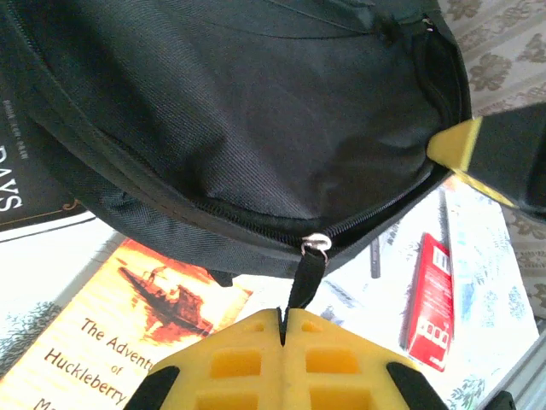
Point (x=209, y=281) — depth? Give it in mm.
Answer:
It's roughly 266 millimetres from the lens.
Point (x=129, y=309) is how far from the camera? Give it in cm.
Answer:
Maybe 23.5 centimetres.
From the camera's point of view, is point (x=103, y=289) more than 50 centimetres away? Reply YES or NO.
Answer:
NO
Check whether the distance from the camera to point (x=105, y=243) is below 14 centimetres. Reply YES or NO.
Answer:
NO
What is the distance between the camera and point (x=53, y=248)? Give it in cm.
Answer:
Its depth is about 23.5 centimetres.
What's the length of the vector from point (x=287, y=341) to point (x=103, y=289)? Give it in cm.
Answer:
I get 20.2 centimetres.
